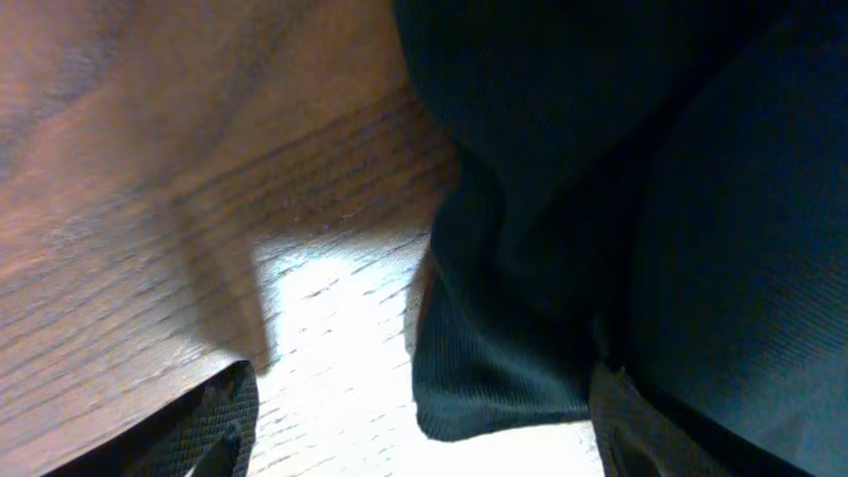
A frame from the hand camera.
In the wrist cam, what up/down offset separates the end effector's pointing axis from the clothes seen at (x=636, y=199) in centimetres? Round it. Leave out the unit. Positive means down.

-4

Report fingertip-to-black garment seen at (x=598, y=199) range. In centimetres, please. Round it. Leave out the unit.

6

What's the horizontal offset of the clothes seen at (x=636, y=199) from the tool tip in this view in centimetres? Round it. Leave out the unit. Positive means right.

4

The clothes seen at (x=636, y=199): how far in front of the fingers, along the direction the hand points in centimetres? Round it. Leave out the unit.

1

